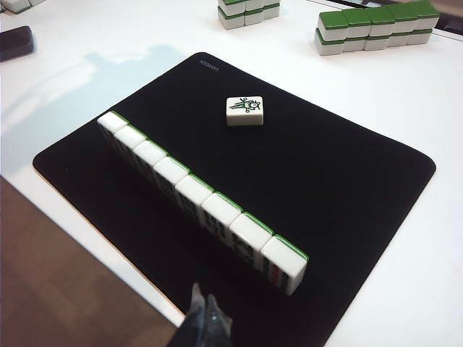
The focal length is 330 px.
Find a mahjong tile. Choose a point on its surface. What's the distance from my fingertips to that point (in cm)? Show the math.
Where the fingertips would meet: pixel (204, 300), depth ≈ 9.6 cm
Mahjong tile: pixel (245, 110), depth ≈ 38.9 cm
Forward = object depth − fingertip depth = 38.9 − 9.6 = 29.3 cm
Right of the fingertips ≈ 2.1 cm
Down from the fingertips ≈ -11.1 cm
Total distance = √(forward² + right² + down²) = √(29.3² + 2.1² + (-11.1)²) = 31.4 cm
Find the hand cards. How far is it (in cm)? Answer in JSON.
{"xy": [196, 199], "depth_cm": 28.8}
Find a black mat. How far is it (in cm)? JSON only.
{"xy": [347, 188], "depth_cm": 34.0}
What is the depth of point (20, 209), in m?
0.982
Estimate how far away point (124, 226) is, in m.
0.325
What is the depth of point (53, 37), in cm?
56.4
